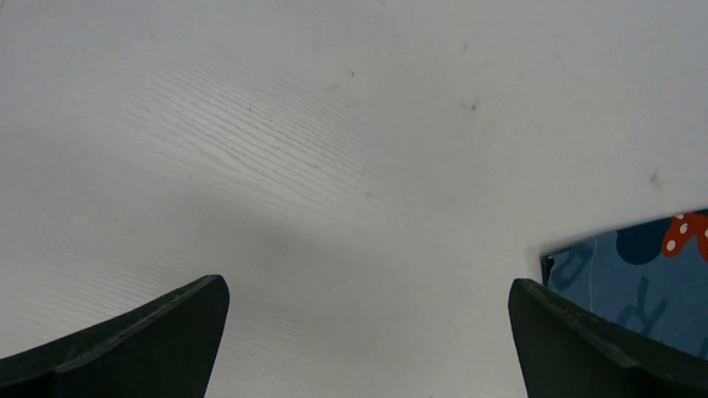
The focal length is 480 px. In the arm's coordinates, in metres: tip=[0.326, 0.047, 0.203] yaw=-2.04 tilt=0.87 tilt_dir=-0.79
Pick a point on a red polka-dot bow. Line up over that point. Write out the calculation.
Red polka-dot bow: at (707, 236)
Going straight down, the gripper lands at: (283, 240)
Gap right in the picture ≈ 0.392 m
Gap up in the picture ≈ -0.006 m
Picture right, in the arm's axes = (cos(yaw), sin(yaw)) = (cos(-2.04), sin(-2.04)) = (-0.452, -0.892)
Picture up, in the arm's axes = (-sin(yaw), cos(yaw)) = (0.892, -0.452)
Move = gap right × picture right + gap up × picture up = 0.392 × (-0.452, -0.892) + (-0.006) × (0.892, -0.452) = (-0.183, -0.347) m
Target = tip + move = (0.326, 0.047) + (-0.183, -0.347) = (0.143, -0.300) m
Length of the move = √((-0.183)² + (-0.347)²) = 0.392 m
Lined up before moving (within 0.02 m)? 0.392 ≥ 0.02, so no
